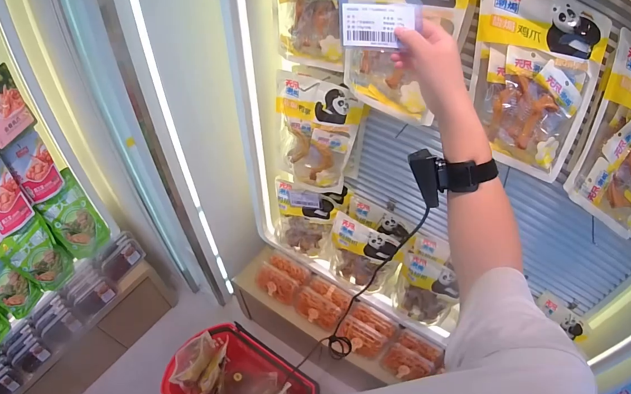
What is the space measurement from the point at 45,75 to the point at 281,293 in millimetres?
1120

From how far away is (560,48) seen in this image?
38.2 cm

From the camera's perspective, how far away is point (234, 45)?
2.328 feet

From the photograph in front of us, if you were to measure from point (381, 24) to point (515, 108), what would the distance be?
10.44 inches

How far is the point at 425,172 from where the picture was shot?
15.86 inches

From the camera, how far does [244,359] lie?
134.6 centimetres

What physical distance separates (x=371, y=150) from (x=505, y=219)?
1.766 ft

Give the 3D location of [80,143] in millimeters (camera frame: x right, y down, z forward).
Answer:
(-916, -213, 1115)

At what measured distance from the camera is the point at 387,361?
1.019m

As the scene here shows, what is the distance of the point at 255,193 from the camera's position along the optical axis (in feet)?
3.668

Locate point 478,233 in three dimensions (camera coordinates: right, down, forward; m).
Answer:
(0.195, 0.043, 0.375)

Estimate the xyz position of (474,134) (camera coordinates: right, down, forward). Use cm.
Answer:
(18.5, -7.0, 36.0)

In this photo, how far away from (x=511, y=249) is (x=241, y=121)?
2.410 feet

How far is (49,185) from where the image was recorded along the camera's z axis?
948mm

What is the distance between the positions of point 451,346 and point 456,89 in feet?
0.894

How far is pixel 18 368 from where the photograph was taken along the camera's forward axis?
0.870m

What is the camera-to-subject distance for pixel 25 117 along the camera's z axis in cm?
76.6
